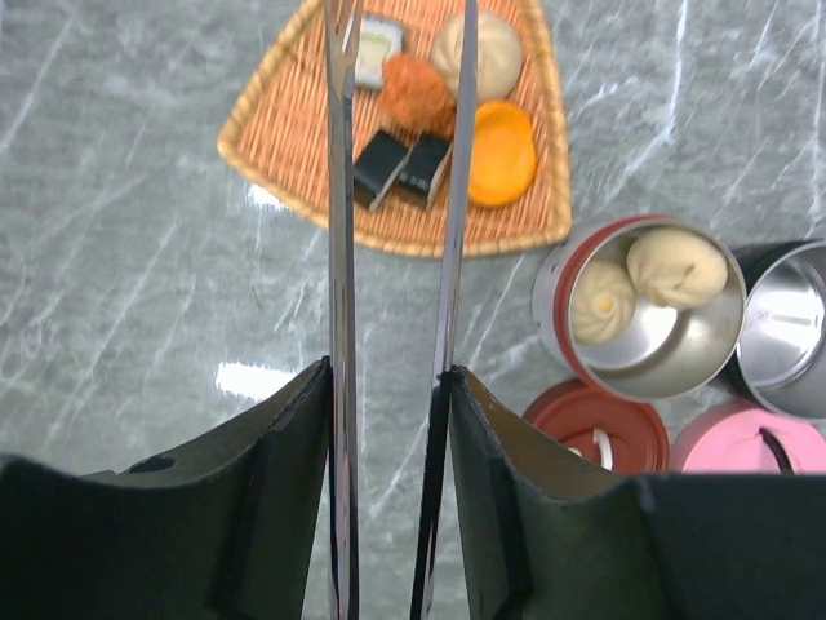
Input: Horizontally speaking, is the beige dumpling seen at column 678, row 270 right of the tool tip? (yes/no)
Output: Yes
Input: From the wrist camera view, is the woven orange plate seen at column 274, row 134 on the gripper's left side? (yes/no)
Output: Yes
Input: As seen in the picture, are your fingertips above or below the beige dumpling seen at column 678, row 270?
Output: The fingertips appear below the beige dumpling seen at column 678, row 270 in the picture.
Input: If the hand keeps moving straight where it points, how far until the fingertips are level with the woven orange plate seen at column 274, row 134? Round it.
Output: 22 cm or so.
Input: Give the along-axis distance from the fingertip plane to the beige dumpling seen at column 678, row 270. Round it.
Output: 13 cm in the pointing direction.
